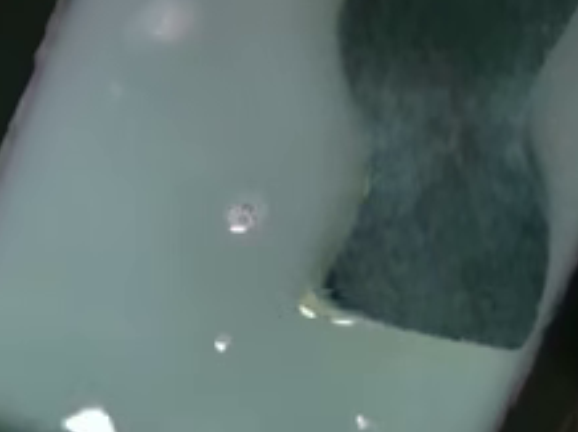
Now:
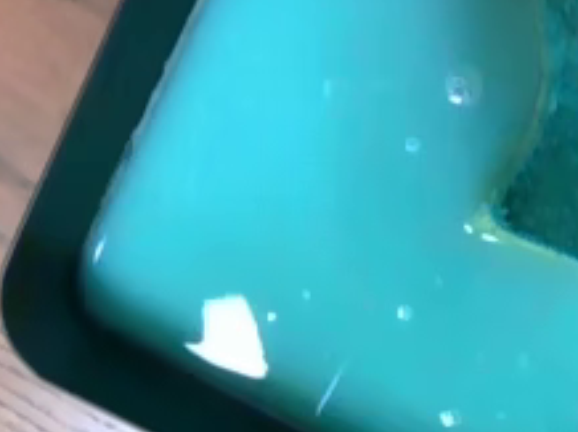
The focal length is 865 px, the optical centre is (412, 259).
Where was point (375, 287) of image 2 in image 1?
[214, 370]
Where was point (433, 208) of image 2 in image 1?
[264, 289]
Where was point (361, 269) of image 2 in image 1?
[199, 353]
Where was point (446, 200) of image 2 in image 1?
[276, 281]
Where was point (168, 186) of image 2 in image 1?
out of view
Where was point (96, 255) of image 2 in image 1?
out of view
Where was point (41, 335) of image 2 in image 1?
out of view
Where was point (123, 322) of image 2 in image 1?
out of view
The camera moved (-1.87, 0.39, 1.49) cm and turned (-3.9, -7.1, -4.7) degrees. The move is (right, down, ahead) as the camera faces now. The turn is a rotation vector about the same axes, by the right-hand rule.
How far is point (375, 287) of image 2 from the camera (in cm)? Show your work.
Same point in image 1: (214, 370)
Lens distortion: small
With the camera's turn undone = (214, 370) rotated by (3.9, 7.1, 4.7) degrees = (319, 297)
Shift in x = 319 - 375 = -56 px
Pixels from centre = 319 - 412 = -93 px
Depth = (focal length * move right - pixels from centre * move ahead) / shift = (865 * (-1.87) - (-93) * 1.49) / (-56) = (-1617.55 - (-138.57)) / (-56) = -1478.98 / (-56) = 26.4 cm
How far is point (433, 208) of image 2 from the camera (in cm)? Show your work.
Same point in image 1: (264, 289)
Lens distortion: small
With the camera's turn undone = (264, 289) rotated by (3.9, 7.1, 4.7) degrees = (373, 222)
Shift in x = 373 - 433 = -60 px
Pixels from centre = 373 - 412 = -39 px
Depth = (focal length * move right - pixels from centre * move ahead) / shift = (865 * (-1.87) - (-39) * 1.49) / (-60) = (-1617.55 - (-58.11)) / (-60) = -1559.44 / (-60) = 26.0 cm
